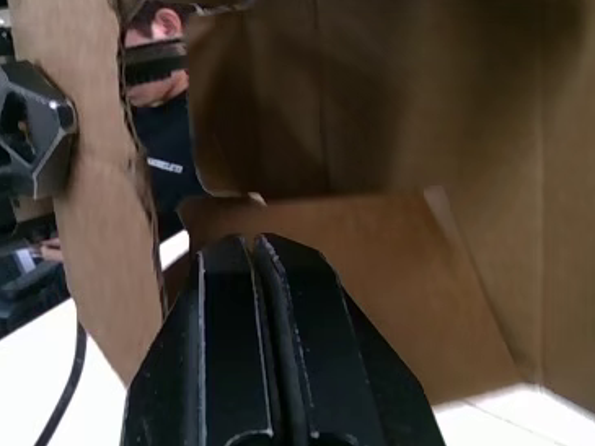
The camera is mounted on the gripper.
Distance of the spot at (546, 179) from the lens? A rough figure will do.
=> It's roughly 10 cm from the lens.
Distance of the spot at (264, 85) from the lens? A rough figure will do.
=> It's roughly 18 cm from the lens.
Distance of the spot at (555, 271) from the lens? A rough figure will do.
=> It's roughly 10 cm from the lens.
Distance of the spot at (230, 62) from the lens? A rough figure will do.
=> It's roughly 18 cm from the lens.
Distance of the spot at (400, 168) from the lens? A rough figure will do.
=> It's roughly 14 cm from the lens.
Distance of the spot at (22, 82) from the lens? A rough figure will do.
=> It's roughly 13 cm from the lens.
